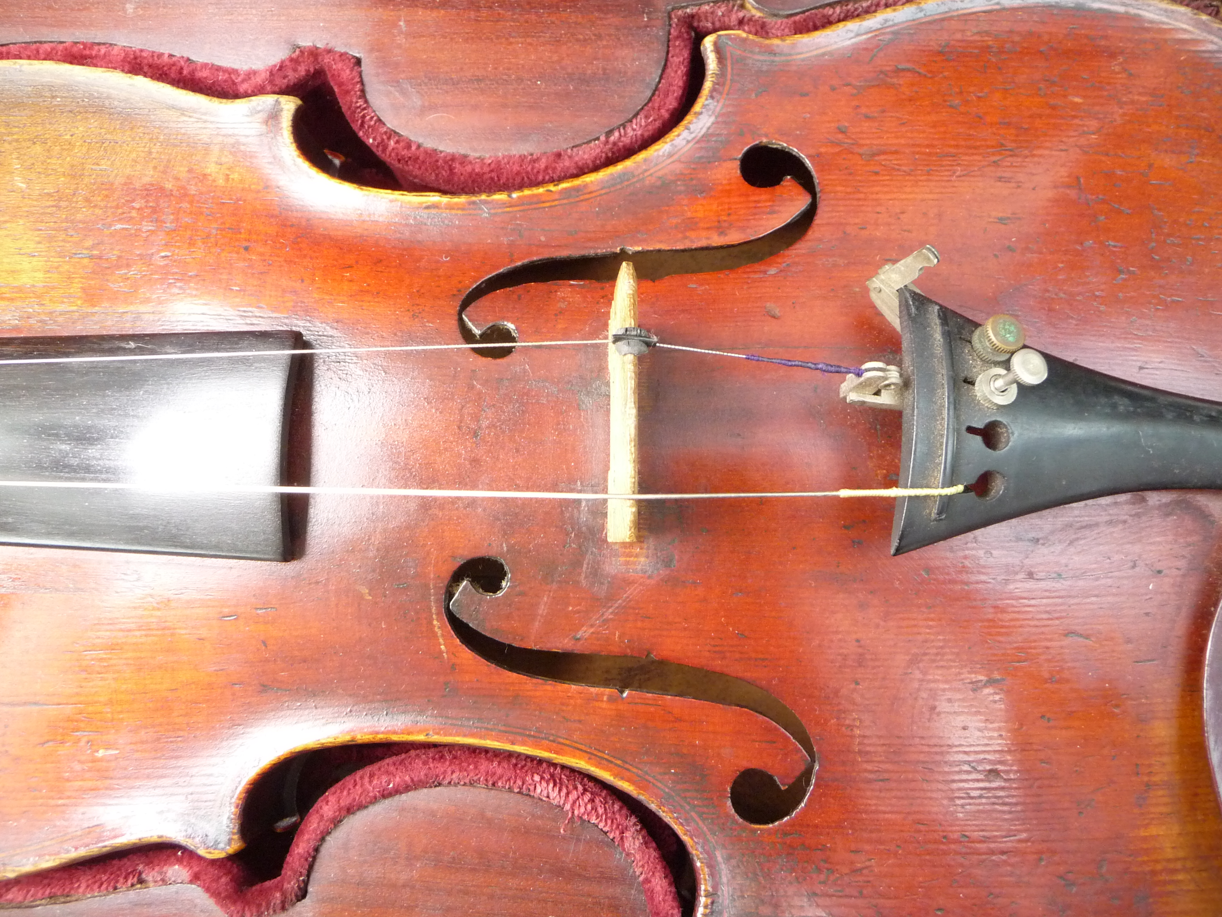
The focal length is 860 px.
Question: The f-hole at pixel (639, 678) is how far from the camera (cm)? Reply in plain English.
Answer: The f-hole at pixel (639, 678) appears at a camera distance of 15.1 cm.

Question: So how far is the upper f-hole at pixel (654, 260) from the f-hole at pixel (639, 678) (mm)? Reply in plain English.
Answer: As the crow flies, the upper f-hole at pixel (654, 260) to the f-hole at pixel (639, 678) is 75 mm.

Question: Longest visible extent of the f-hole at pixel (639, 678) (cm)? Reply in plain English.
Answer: The estimate for the length of the f-hole at pixel (639, 678) is 7.2 cm.

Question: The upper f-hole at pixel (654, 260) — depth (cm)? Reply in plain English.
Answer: The camera is separated from the upper f-hole at pixel (654, 260) by 15.6 cm.

